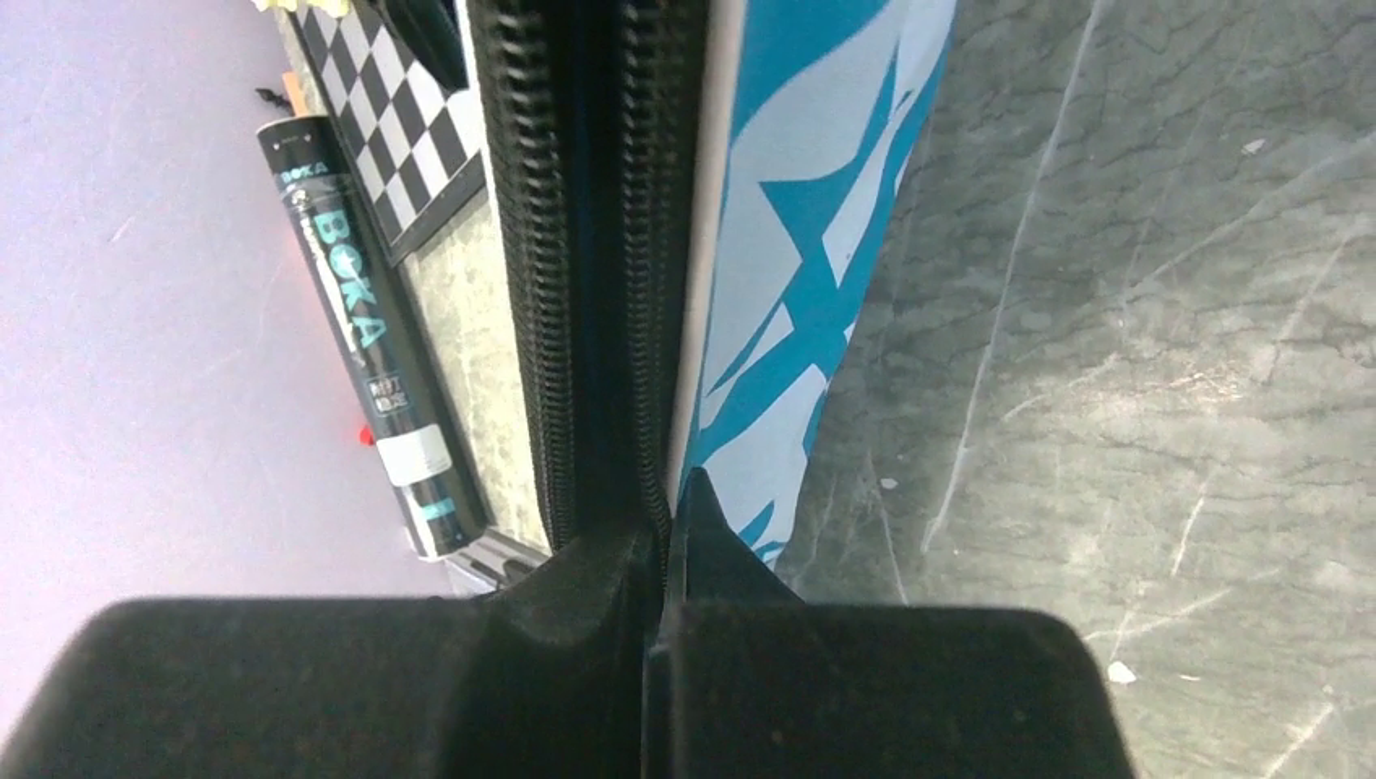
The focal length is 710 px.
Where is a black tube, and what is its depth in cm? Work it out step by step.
Pixel: (417, 434)
Opposite edges: (296, 119), (460, 548)
Size in pixels = √((460 − 296)² + (548 − 119)²) = 459 px
True size ≈ 39.1 cm
Distance from the camera = focal length × true size / size in pixels = 710 × 39.1 / 459 = 60.5 cm
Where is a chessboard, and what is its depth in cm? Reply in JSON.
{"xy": [408, 125], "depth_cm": 46.8}
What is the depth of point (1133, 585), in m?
0.239
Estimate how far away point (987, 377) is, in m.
0.252
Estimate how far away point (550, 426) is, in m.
0.099
